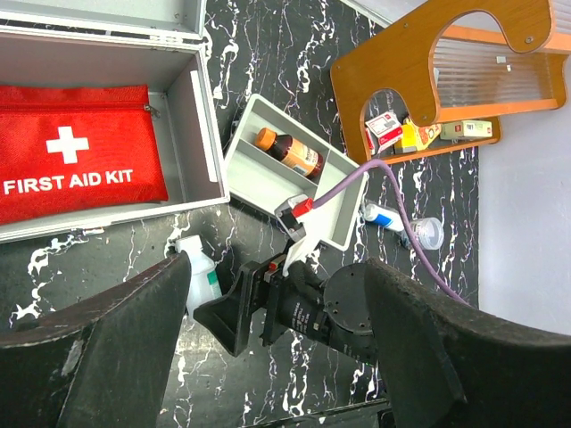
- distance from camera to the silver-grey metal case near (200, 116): 0.35 meters
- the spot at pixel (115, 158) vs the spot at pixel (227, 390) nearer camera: The spot at pixel (115, 158)
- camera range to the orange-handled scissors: Orange-handled scissors not visible
